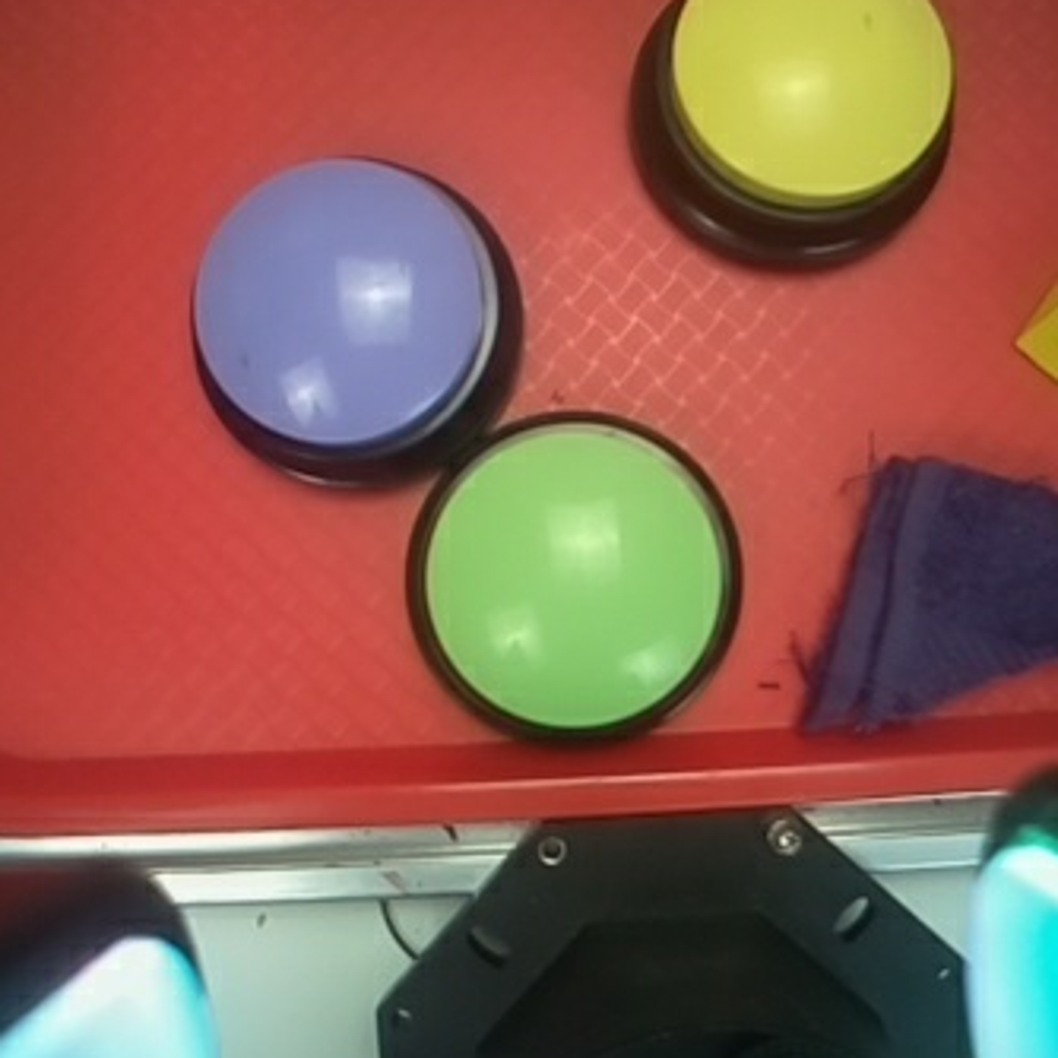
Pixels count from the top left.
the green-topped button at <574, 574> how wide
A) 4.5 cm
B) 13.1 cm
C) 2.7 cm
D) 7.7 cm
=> D
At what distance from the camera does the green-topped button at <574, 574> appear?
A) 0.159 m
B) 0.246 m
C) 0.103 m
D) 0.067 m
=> B
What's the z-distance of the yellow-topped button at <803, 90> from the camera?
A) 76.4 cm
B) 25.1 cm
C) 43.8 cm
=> B
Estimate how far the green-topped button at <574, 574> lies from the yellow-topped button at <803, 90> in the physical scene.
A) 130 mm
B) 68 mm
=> A
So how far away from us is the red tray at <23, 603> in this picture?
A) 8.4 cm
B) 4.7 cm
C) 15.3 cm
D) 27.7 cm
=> D
